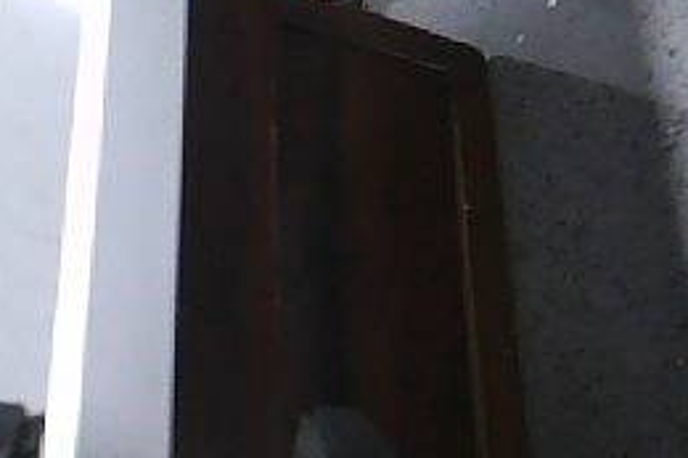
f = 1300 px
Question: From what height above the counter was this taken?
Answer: 20.8 centimeters

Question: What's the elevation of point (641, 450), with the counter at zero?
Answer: 0.0 centimeters

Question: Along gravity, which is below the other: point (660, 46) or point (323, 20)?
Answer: point (660, 46)

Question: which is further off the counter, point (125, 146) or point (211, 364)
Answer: point (125, 146)

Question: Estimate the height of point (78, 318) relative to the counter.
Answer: 16.1 centimeters

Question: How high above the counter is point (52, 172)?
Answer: 15.7 centimeters

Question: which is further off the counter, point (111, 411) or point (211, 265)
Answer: point (111, 411)

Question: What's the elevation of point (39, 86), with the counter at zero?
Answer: 16.0 centimeters

